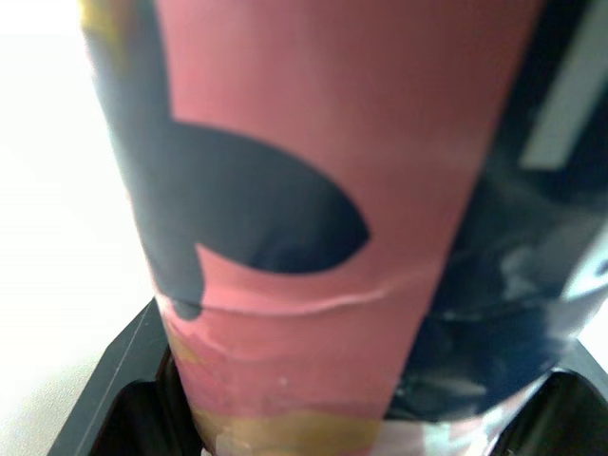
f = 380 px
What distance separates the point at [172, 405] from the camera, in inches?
~2.5in.
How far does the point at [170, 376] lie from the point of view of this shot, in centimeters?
~6.3cm.
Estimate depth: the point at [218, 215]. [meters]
~0.044m.
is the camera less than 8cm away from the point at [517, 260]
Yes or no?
Yes.
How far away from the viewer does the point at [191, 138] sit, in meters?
~0.041m.
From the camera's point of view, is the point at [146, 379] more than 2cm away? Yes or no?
Yes.
